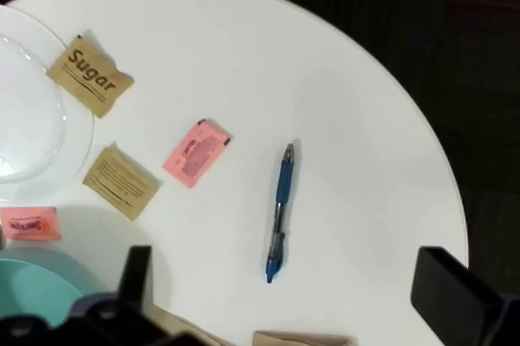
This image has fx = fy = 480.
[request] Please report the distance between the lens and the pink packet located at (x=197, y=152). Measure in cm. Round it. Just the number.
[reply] 44
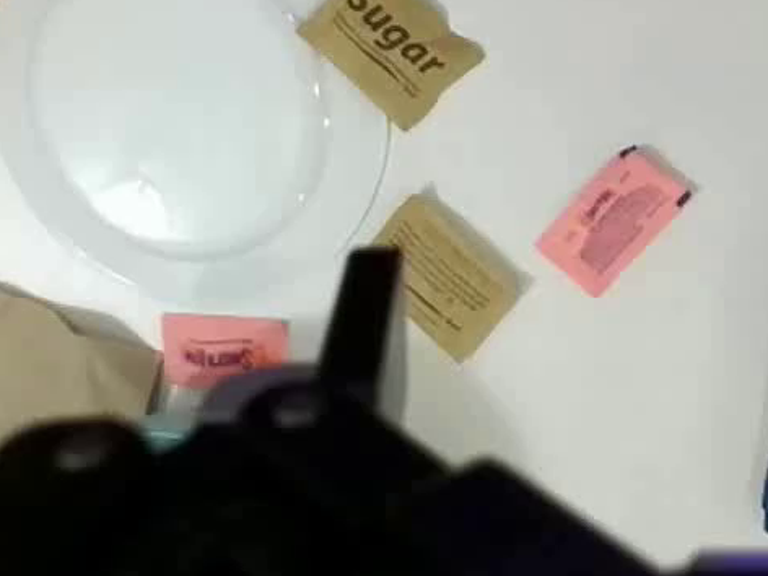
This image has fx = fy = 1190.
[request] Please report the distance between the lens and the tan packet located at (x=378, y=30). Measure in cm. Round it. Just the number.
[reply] 47
